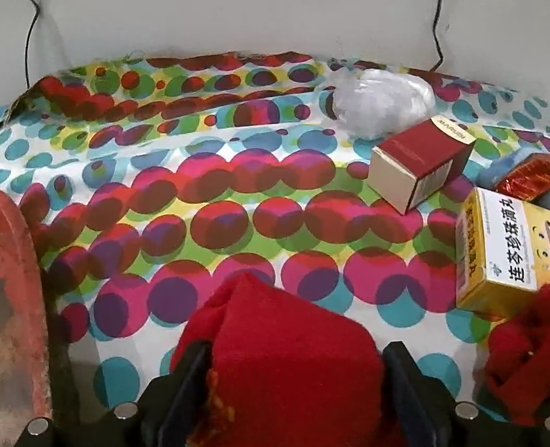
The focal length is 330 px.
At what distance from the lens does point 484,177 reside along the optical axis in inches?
6.37

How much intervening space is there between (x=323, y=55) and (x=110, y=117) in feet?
0.624

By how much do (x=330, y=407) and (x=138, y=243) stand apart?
0.123 metres

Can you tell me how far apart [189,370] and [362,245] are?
9.8 centimetres

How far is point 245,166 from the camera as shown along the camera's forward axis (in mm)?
183

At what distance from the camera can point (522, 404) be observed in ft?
0.255

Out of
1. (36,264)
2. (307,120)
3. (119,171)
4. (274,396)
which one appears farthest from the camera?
(307,120)

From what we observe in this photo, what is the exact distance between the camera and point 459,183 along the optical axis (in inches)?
6.72

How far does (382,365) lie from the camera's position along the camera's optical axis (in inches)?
3.84

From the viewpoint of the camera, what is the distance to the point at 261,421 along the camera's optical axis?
0.276 feet

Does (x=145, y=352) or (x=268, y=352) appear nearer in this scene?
(x=268, y=352)

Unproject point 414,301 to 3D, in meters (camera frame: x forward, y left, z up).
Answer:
(0.130, -0.061, -0.034)

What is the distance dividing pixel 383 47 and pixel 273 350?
264 millimetres

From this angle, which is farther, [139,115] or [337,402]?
[139,115]

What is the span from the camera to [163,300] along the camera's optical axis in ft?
0.453

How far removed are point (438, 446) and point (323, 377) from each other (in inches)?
1.69

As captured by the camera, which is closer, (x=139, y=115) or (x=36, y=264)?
(x=36, y=264)

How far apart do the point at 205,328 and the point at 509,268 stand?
121 mm

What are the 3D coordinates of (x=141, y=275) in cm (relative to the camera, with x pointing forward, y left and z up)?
(14.6, 6.5, -2.4)

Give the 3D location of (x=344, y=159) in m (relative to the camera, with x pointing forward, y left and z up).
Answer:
(0.184, -0.040, 0.038)

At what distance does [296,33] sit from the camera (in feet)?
0.798

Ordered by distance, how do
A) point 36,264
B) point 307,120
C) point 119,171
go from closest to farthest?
point 36,264 < point 119,171 < point 307,120

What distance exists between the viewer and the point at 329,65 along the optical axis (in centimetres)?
24.6
